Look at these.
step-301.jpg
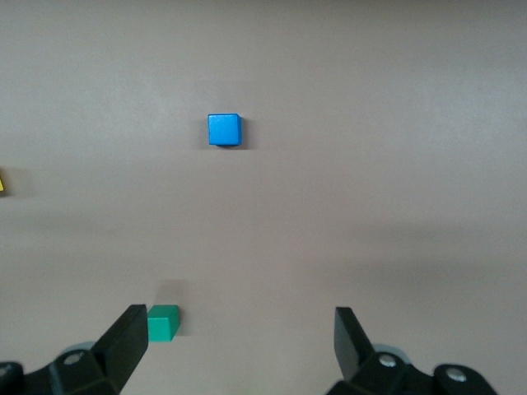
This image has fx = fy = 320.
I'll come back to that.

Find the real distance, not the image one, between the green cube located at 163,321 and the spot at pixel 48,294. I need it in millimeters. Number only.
259

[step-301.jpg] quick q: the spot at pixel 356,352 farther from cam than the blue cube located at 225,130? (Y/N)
N

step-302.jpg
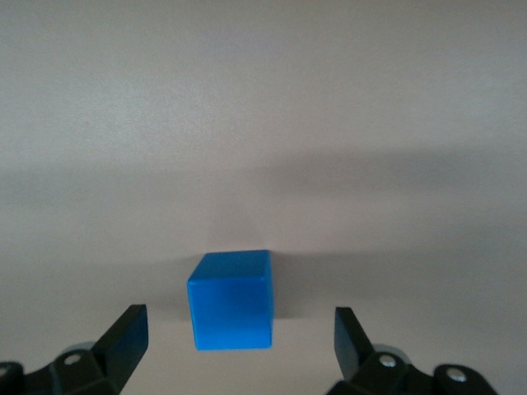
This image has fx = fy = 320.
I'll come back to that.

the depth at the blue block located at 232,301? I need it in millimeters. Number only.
200

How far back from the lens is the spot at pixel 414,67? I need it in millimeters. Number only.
214

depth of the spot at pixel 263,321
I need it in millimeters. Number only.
201

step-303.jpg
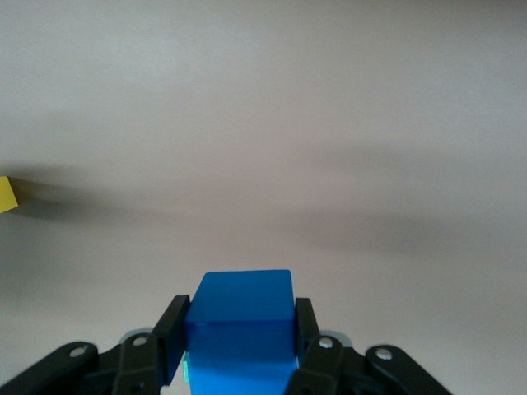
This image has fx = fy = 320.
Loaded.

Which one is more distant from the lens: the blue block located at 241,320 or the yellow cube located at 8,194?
yellow cube

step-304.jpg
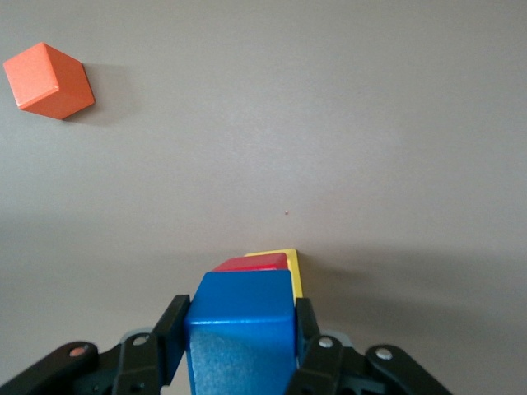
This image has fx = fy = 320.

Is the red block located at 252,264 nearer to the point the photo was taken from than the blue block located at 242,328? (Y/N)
N

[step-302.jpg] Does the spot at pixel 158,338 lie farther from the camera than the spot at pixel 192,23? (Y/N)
Y

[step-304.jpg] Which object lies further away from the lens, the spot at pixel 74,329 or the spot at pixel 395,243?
spot at pixel 74,329

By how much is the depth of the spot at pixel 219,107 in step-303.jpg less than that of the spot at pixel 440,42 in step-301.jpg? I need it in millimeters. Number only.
92

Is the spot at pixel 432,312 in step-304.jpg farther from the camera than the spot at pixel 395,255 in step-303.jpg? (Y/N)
N

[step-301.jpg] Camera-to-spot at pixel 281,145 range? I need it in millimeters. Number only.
571

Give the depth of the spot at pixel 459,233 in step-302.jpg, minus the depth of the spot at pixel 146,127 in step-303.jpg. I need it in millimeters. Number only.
-221

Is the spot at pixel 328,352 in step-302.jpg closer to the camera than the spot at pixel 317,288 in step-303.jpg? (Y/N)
Y

